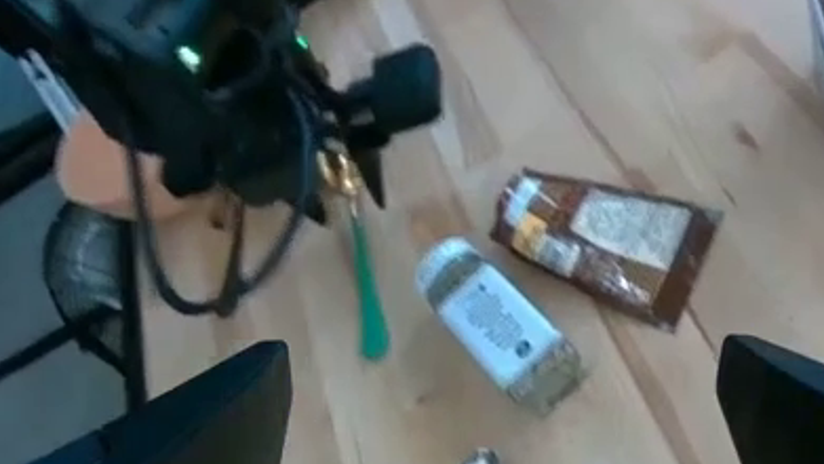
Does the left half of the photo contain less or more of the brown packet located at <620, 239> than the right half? less
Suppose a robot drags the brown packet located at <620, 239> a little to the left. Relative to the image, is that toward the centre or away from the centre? toward the centre
